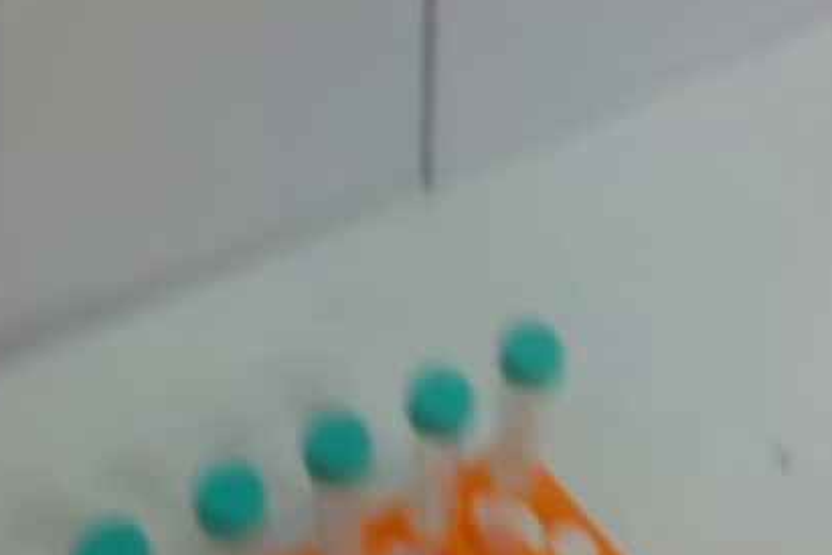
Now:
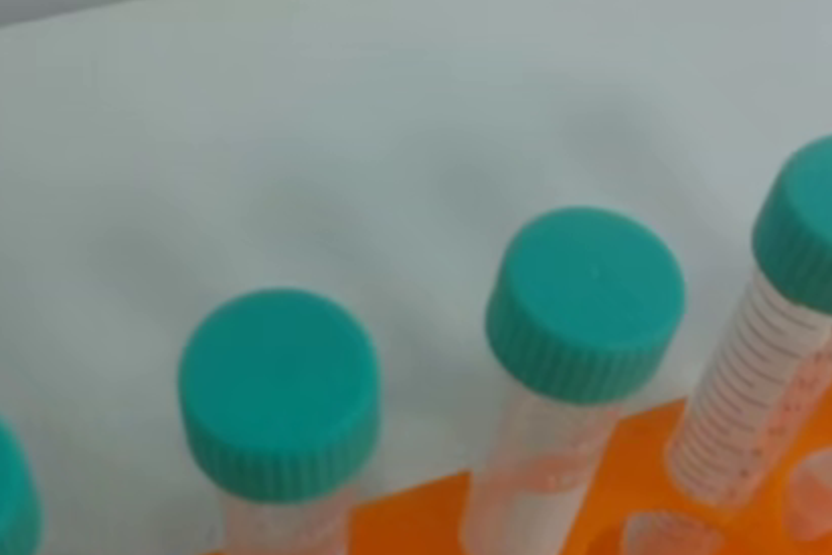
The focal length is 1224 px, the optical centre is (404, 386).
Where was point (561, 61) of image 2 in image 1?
[284, 362]
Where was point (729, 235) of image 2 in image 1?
[387, 448]
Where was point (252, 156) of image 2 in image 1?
[107, 448]
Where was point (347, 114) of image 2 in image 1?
[160, 414]
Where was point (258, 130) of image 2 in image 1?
[109, 432]
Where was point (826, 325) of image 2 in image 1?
[339, 491]
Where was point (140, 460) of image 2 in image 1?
out of view
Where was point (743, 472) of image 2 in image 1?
out of view
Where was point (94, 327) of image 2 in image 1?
out of view
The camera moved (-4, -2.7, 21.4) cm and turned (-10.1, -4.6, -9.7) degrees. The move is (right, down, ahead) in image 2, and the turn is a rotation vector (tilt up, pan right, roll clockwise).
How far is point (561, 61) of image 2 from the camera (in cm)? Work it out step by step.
Match in image 1: (284, 362)
Lens distortion: small
With the camera's turn undone = (284, 362) rotated by (10.1, 4.6, 9.7) degrees = (405, 133)
Parallax in x = 405 − 561 = -156 px
Pixels from centre = 405 − 404 = 1 px
Depth = (focal length × move right − pixels from centre × move ahead) / parallax = (1224 × (-4) − 1 × 21.4) / (-156) = (-4896 − 21.4) / (-156) = -4917.4 / (-156) = 31.5 cm
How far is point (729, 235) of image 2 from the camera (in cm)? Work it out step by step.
Match in image 1: (387, 448)
Lens distortion: small
With the camera's turn undone = (387, 448) rotated by (10.1, 4.6, 9.7) degrees = (493, 237)
Parallax in x = 493 − 729 = -236 px
Pixels from centre = 493 − 404 = 89 px
Depth = (focal length × move right − pixels from centre × move ahead) / parallax = (1224 × (-4) − 89 × 21.4) / (-236) = (-4896 − 1904.6) / (-236) = -6800.6 / (-236) = 28.8 cm
